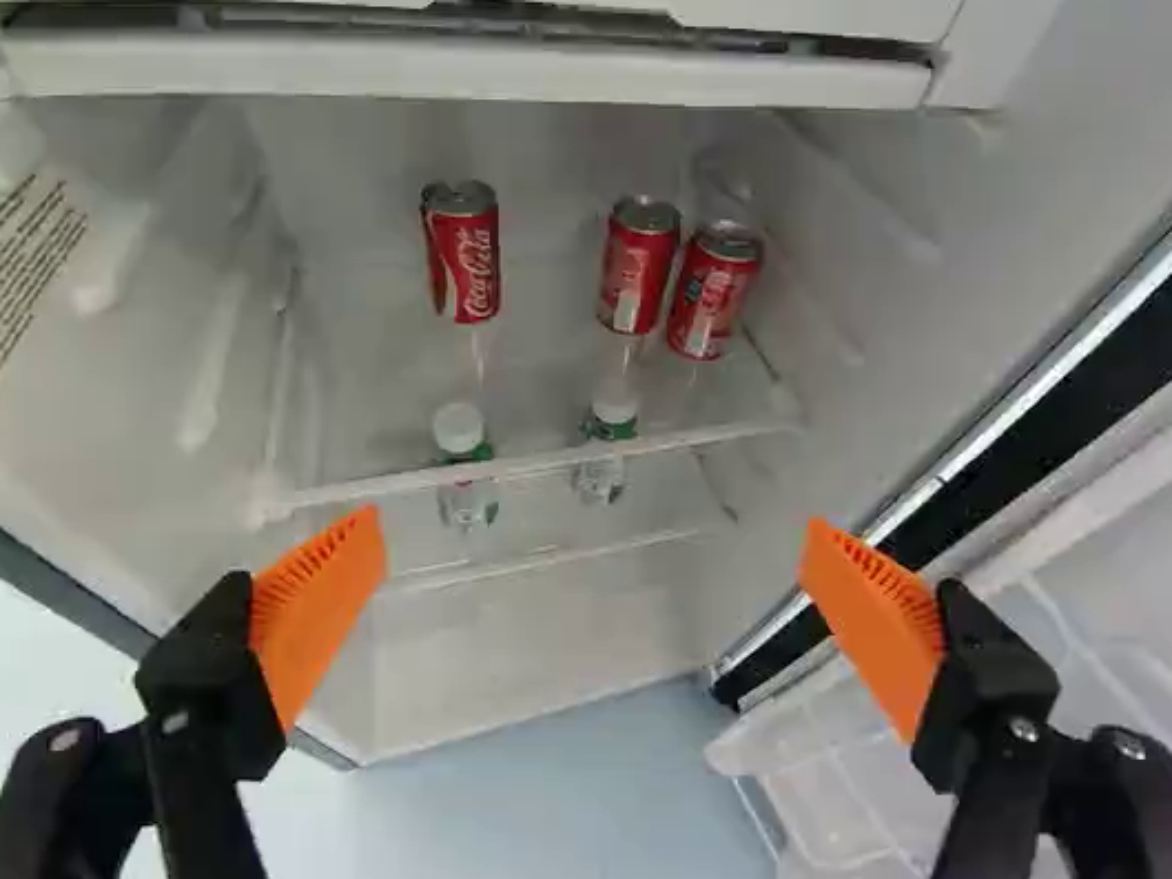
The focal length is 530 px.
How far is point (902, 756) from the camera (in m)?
0.33
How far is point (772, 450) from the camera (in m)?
0.48
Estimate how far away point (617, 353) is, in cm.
47.5
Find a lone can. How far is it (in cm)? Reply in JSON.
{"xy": [466, 255], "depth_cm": 40.2}
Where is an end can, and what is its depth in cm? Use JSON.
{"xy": [714, 293], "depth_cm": 40.6}
